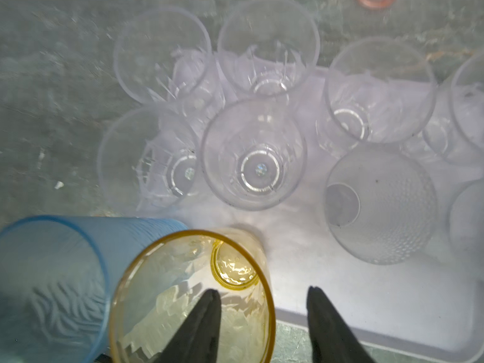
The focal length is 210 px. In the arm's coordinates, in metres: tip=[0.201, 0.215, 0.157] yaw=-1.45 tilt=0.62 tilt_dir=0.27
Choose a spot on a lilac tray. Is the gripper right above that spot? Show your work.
Lilac tray: at (375, 301)
Spot straight below the gripper: (263, 287)
Offset right in the picture ≈ 0.108 m
Offset up in the picture ≈ -0.055 m
Picture right, in the arm's axes = (cos(yaw), sin(yaw)) = (cos(-1.45), sin(-1.45)) = (0.121, -0.993)
Picture up, in the arm's axes = (-sin(yaw), cos(yaw)) = (0.993, 0.121)
Move = offset right * picture right + offset up * picture up = 0.108 * (0.121, -0.993) + (-0.055) * (0.993, 0.121) = (-0.042, -0.114) m
Goal = tip + move = (0.201, 0.215) + (-0.042, -0.114) = (0.159, 0.101) m
Length of the move = sqrt((-0.042)^2 + (-0.114)^2) = 0.121 m
Lined up (within 0.02 m)? 0.121 >= 0.02, so no
